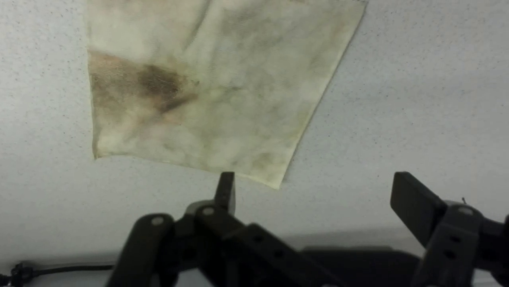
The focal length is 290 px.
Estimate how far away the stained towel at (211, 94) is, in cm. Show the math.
True span ≈ 30.1 cm
Endpoints: (91, 94), (322, 94)
Span in the image = 322 - 91 = 231 px
Distance = focal length * true span / span in the image = 290 * 30.1 / 231 = 37.8 cm
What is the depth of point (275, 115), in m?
0.41
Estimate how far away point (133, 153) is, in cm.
44.2
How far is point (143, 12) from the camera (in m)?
0.32
